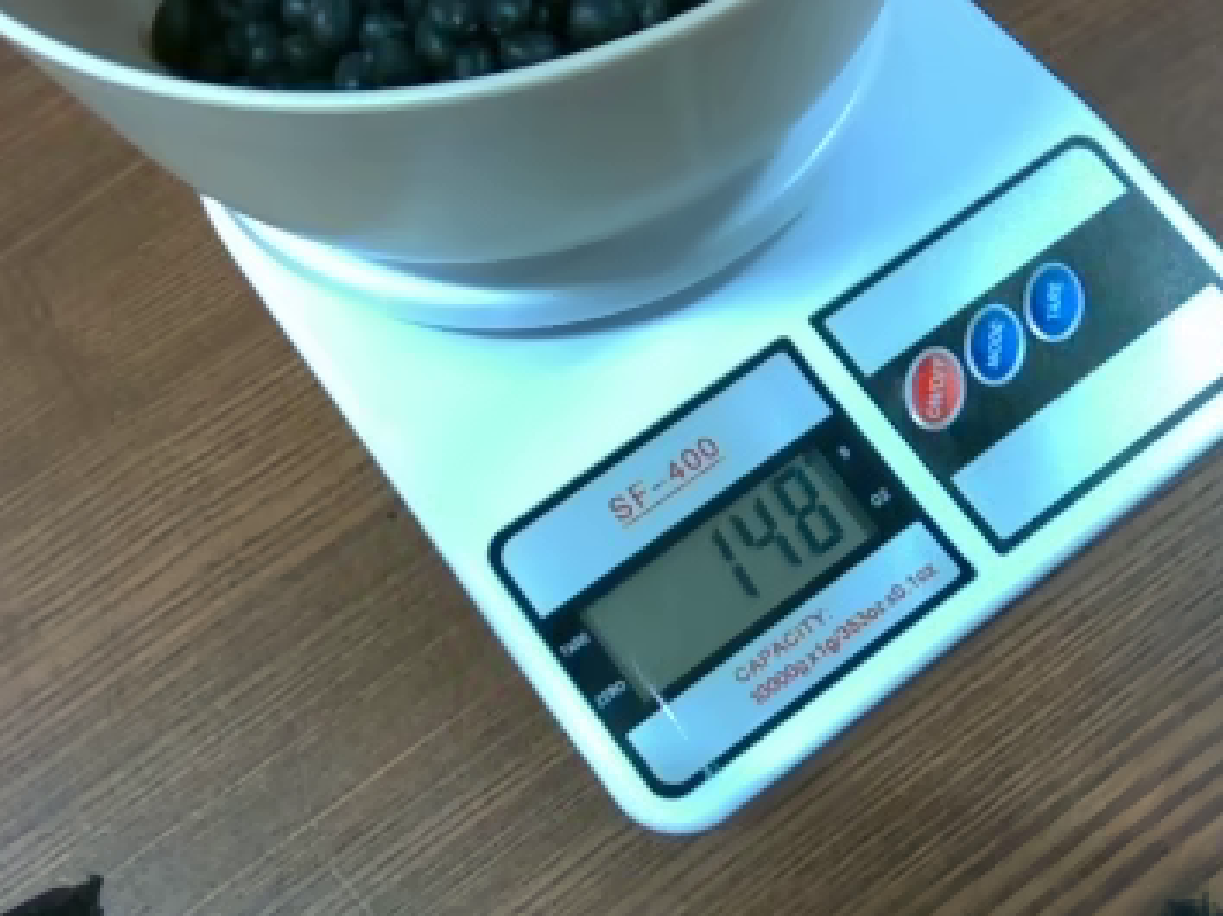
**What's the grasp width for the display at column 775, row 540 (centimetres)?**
About 2.0 centimetres.

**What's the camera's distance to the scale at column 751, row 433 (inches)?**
Roughly 8.0 inches from the viewpoint.

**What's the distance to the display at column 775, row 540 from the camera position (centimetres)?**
Somewhere near 19.8 centimetres.

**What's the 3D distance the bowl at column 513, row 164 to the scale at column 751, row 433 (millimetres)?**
I get 73 millimetres.

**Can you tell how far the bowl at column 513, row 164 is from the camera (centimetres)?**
Estimated at 14.5 centimetres.

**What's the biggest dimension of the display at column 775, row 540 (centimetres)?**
I'd guess 5.1 centimetres.

